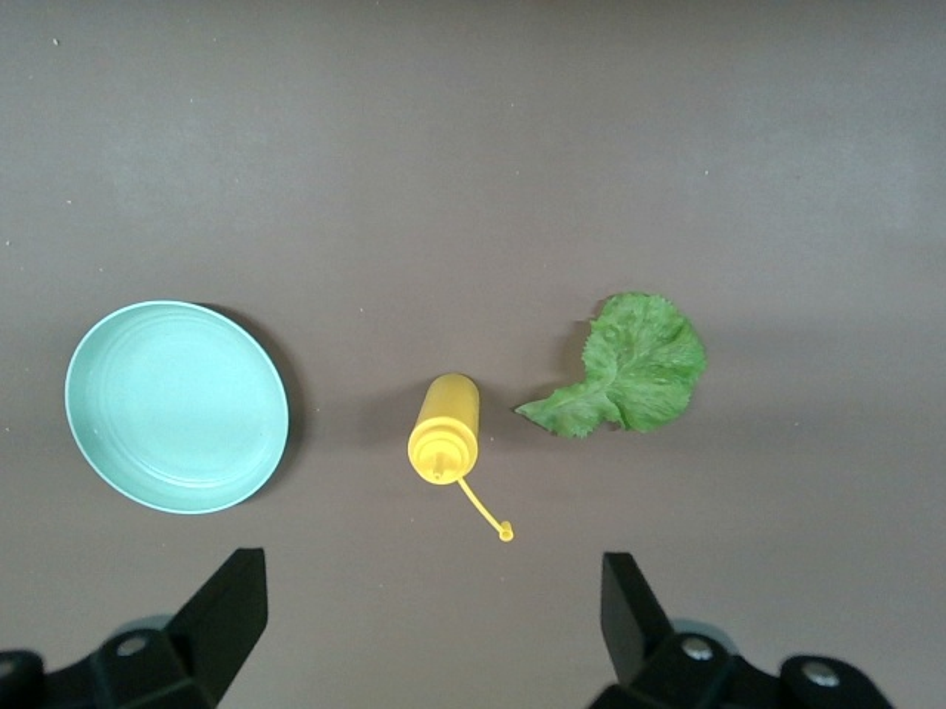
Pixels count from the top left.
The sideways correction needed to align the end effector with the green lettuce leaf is 16.2 centimeters right.
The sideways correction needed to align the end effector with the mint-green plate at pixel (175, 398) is 26.2 centimeters left.
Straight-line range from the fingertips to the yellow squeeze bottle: 20.9 centimeters.
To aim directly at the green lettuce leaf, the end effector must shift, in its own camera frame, up.
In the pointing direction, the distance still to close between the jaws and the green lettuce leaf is 34.1 centimeters.
